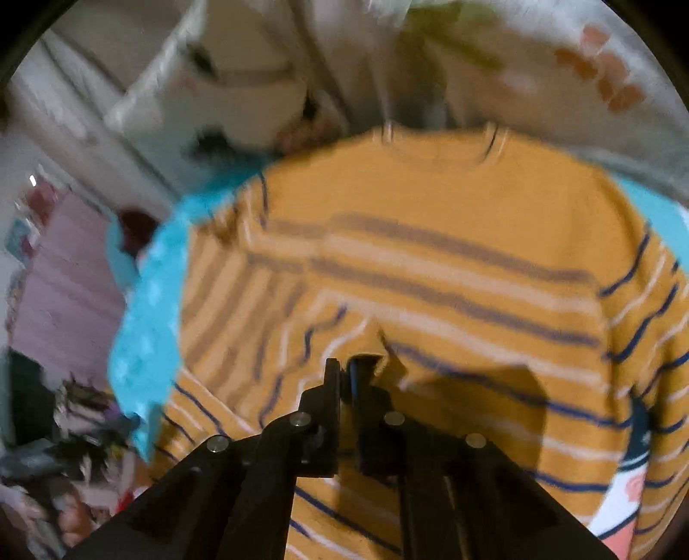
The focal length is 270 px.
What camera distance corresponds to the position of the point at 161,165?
0.383 metres

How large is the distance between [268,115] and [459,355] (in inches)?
12.22

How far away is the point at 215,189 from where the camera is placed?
0.424m

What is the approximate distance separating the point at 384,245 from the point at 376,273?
24mm

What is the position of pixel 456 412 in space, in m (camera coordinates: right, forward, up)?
(0.066, 0.130, -0.065)

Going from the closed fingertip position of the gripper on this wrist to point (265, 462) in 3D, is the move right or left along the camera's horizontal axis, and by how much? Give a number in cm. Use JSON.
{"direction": "left", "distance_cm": 2.3}

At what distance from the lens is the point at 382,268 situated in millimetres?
184

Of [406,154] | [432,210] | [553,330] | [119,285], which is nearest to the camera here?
[553,330]

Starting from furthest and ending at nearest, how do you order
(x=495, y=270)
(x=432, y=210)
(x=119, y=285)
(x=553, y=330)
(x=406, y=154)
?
(x=119, y=285)
(x=406, y=154)
(x=432, y=210)
(x=495, y=270)
(x=553, y=330)

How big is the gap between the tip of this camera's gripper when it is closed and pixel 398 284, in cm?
7.3

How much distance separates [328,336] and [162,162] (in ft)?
1.521

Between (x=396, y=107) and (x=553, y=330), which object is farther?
(x=396, y=107)

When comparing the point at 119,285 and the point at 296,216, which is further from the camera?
the point at 119,285

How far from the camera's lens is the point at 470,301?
0.484 ft

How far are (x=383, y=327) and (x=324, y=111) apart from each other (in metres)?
0.281

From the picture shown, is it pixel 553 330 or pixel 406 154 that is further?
pixel 406 154

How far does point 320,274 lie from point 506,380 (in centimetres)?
15.3

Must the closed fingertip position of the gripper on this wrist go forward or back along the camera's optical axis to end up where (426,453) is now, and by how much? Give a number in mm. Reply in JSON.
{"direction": "back", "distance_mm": 64}

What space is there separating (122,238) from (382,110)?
1.268 metres

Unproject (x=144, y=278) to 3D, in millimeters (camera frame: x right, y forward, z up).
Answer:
(-402, 437, 39)

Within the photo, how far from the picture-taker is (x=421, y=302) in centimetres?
16.1

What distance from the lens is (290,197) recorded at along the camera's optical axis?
10.90 inches

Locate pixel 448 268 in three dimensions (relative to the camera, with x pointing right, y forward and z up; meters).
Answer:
(0.071, 0.164, 0.019)

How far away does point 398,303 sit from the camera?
16.8 cm

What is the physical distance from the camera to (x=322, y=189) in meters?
0.262

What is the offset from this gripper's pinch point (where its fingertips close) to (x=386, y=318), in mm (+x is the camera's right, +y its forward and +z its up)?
(29, 39, 22)

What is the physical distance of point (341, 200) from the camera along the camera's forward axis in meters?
0.241
